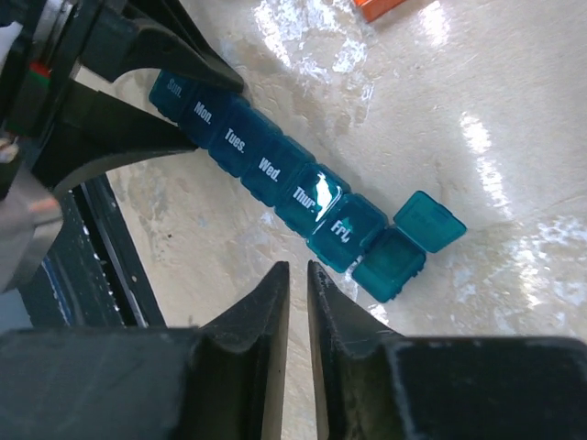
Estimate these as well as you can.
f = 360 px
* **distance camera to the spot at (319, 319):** 9.1 centimeters
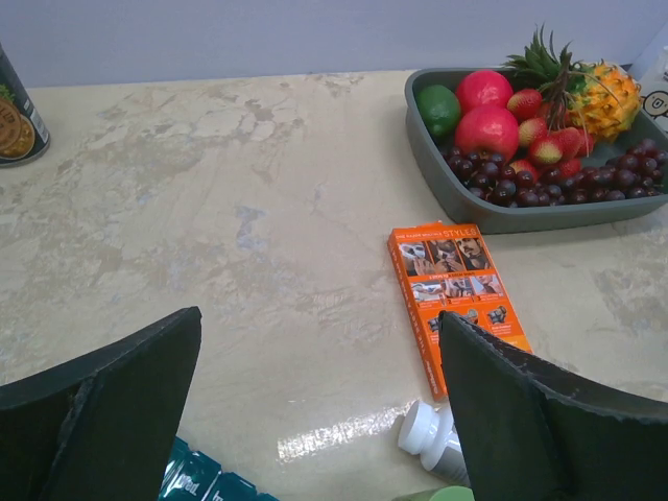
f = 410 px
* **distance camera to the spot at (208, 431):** 31.7 centimeters
